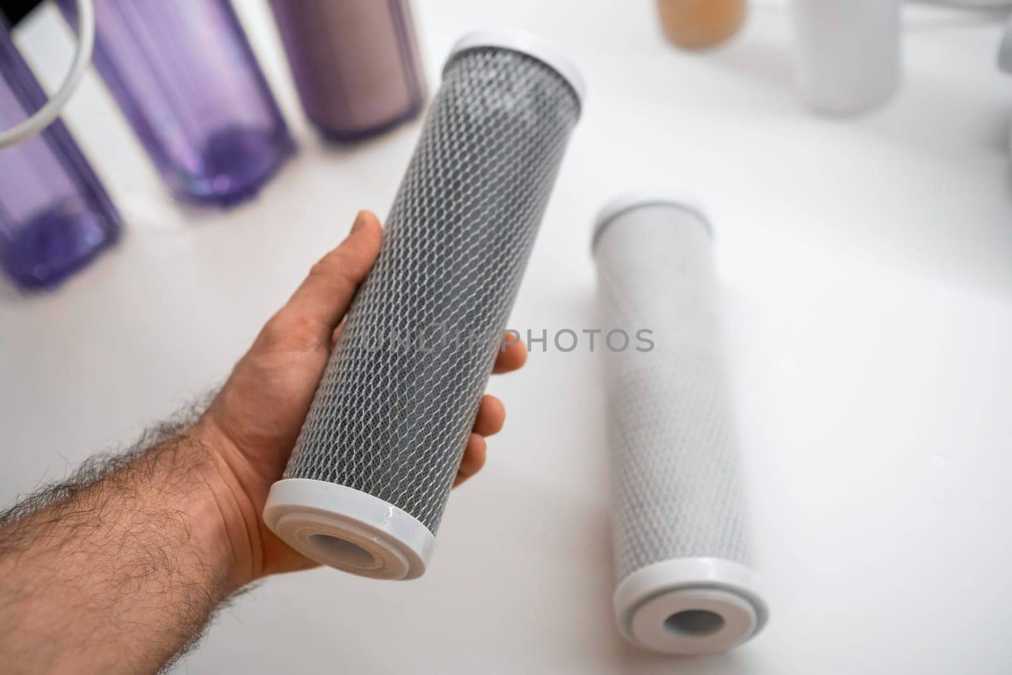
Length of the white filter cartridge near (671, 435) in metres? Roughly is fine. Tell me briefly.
Looks like 0.22 m.
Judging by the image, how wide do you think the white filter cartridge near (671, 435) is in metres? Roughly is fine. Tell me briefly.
roughly 0.06 m
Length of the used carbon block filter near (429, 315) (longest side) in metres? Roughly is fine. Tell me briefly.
I'd put the used carbon block filter near (429, 315) at 0.25 m.
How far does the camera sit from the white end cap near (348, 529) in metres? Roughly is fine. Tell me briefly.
Depth: 0.55 m.
